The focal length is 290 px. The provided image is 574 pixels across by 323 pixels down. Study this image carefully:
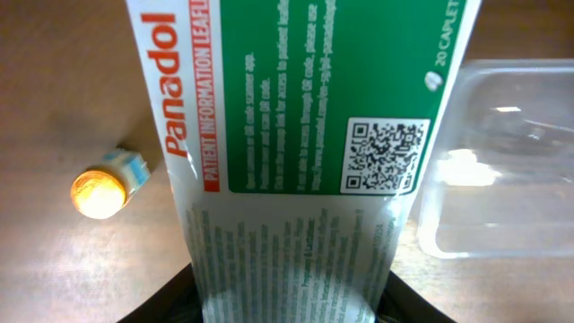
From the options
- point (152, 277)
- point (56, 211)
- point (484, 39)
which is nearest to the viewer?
point (484, 39)

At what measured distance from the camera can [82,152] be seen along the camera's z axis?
0.261 m

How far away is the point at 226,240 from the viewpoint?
0.060 m

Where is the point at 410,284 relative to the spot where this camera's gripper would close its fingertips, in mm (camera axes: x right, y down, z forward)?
(147, 112, 249)

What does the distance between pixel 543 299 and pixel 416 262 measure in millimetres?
192

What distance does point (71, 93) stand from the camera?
24.3 cm

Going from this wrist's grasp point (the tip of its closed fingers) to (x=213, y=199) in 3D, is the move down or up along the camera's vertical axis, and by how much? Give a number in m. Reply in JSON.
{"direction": "up", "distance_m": 0.026}

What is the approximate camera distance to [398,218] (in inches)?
2.26

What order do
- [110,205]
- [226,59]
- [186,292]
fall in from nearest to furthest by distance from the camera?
1. [226,59]
2. [186,292]
3. [110,205]

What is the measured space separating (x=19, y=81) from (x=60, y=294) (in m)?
0.224

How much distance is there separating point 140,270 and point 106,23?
0.787 ft

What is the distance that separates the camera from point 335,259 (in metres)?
0.062

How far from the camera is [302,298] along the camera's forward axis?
0.067 metres

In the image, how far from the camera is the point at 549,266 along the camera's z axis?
1.146ft

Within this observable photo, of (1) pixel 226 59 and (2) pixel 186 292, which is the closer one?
(1) pixel 226 59

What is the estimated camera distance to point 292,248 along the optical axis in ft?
0.199

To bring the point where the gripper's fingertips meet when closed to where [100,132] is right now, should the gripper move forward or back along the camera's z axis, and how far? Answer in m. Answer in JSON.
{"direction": "forward", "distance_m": 0.161}

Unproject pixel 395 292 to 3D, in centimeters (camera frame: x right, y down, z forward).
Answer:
(2.4, 2.9, 6.5)

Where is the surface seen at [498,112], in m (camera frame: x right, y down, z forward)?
(0.202, -0.047, 0.276)

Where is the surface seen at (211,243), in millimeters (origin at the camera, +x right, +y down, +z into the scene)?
(-16, 17, 61)

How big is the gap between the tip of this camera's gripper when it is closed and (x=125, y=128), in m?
0.224

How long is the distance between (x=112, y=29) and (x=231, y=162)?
0.243m

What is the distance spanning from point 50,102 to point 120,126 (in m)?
0.058

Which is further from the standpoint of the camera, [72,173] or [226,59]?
[72,173]

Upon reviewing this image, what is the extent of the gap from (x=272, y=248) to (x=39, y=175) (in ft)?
0.995

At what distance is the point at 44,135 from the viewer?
0.253 metres

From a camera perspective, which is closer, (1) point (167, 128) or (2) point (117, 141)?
(1) point (167, 128)
